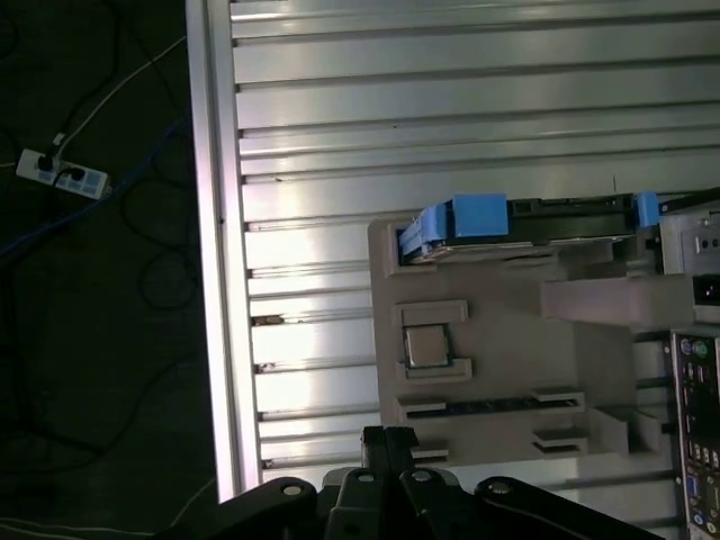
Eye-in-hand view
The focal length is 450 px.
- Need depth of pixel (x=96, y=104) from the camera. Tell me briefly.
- Pixel (x=96, y=104) sits about 1.210 m away.
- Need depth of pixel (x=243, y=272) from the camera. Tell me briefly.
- Pixel (x=243, y=272) sits about 0.375 m away.
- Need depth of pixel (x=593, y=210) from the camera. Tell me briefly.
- Pixel (x=593, y=210) sits about 0.226 m away.
